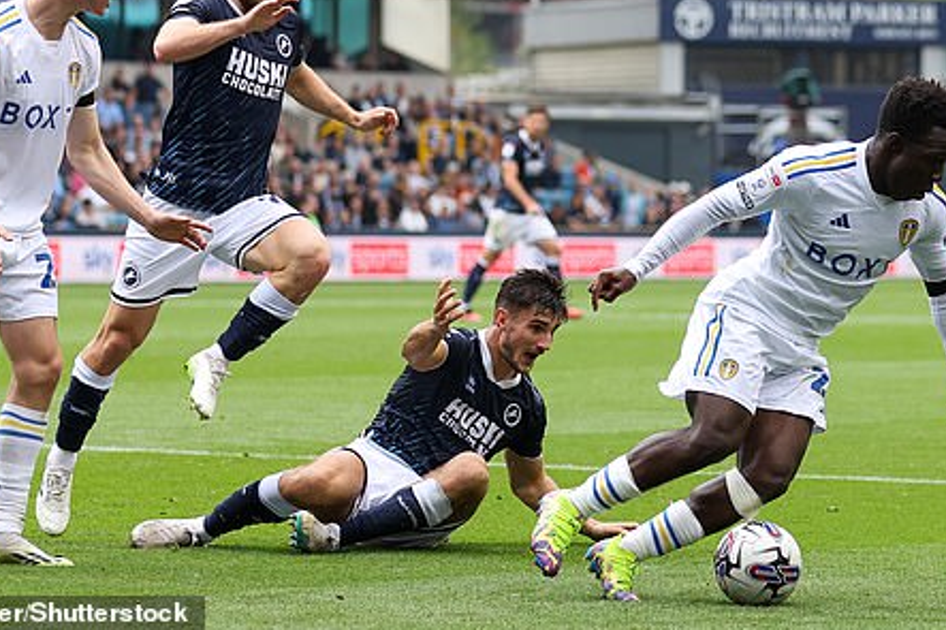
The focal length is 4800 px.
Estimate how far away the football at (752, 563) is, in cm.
1665.6
